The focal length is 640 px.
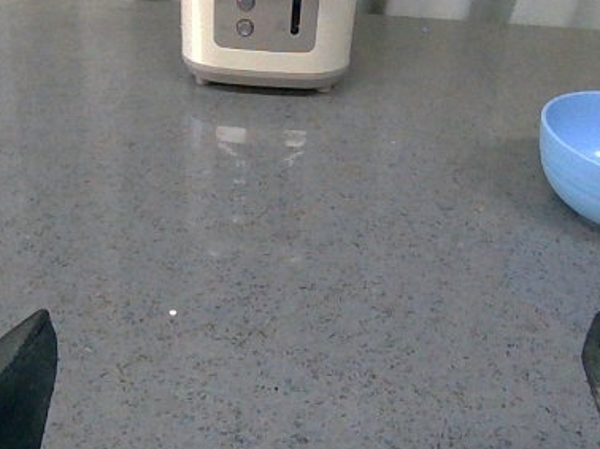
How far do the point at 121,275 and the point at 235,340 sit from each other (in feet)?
0.260

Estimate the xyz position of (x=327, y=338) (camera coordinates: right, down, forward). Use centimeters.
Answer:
(1.3, 5.5, 31.1)

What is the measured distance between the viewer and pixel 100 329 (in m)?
0.303

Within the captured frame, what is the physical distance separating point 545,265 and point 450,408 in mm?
133

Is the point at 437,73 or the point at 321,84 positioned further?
the point at 437,73

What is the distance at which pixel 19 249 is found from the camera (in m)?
0.351

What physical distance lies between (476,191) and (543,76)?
0.904 feet

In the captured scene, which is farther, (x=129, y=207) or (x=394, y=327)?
(x=129, y=207)

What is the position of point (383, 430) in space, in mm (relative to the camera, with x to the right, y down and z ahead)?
(34, 85, 268)

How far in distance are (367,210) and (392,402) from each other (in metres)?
0.159

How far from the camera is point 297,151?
47.8 cm

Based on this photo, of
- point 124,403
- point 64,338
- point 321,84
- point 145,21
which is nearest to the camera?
point 124,403

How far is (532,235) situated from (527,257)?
0.027 m

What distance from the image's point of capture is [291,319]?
32.1cm

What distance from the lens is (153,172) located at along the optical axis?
0.435 metres

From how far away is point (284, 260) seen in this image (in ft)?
1.186

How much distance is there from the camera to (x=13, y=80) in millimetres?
561

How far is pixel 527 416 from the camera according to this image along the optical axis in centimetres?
28.1

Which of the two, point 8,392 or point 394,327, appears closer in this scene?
point 8,392

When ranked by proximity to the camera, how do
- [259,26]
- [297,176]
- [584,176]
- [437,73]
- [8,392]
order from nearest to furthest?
[8,392] < [584,176] < [297,176] < [259,26] < [437,73]

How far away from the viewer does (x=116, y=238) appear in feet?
1.205

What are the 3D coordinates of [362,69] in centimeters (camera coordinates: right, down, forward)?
(6.3, -15.7, 63.9)

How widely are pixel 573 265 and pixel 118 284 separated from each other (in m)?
0.258
